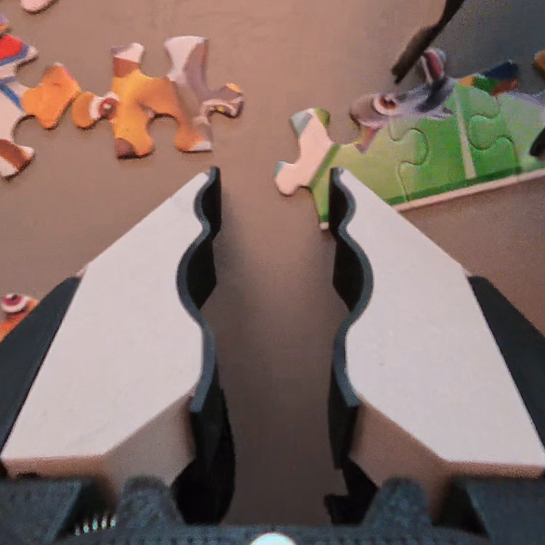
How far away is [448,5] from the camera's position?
4.56 inches

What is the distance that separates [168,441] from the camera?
7.1 cm

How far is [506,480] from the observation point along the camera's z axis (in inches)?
2.50

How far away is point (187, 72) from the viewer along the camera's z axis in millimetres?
159

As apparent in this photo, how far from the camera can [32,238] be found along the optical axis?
161 mm

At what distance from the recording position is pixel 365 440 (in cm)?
7.3

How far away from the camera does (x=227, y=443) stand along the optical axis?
6.25 inches

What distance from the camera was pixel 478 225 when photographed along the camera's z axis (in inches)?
6.21

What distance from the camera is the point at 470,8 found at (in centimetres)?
15.8
